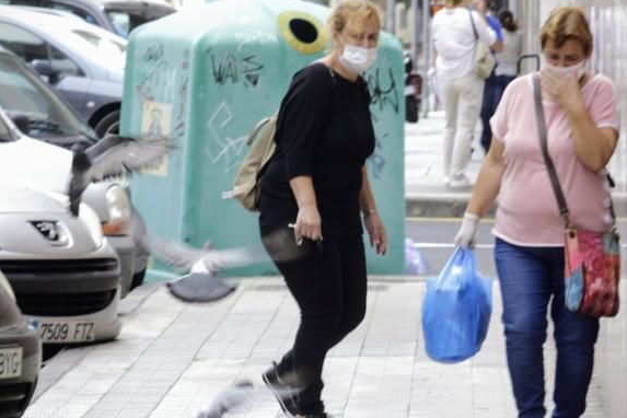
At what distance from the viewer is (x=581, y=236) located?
14.7m

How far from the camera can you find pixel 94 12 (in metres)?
49.9

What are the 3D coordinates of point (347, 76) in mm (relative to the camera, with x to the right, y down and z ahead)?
(130, -509, 16100)

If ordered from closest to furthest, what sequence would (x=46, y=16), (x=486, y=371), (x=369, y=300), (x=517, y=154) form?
1. (x=517, y=154)
2. (x=486, y=371)
3. (x=369, y=300)
4. (x=46, y=16)

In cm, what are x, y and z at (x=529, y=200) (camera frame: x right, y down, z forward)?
(77, -3, 1491)

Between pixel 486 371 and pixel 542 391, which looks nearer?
pixel 542 391

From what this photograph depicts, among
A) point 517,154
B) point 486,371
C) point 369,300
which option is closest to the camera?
point 517,154

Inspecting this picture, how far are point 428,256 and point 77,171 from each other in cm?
1430

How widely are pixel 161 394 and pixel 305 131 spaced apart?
3.56 m

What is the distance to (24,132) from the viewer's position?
2694 centimetres

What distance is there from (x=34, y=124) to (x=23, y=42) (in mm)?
13304

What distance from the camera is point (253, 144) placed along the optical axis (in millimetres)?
16881

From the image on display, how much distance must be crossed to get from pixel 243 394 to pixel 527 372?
1958 millimetres

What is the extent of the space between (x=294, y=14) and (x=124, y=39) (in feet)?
60.1

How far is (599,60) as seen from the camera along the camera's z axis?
18.2 m

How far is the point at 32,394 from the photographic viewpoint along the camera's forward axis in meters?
17.6

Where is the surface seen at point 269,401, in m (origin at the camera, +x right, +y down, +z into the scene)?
(-0.20, 0.86, 18.71)

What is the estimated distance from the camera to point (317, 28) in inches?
1086

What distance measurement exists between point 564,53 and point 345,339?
26.5ft

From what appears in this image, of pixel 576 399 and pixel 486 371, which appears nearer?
pixel 576 399

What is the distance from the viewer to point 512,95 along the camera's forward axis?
15111mm

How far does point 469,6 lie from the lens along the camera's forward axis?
4092 cm

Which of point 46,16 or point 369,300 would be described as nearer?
point 369,300
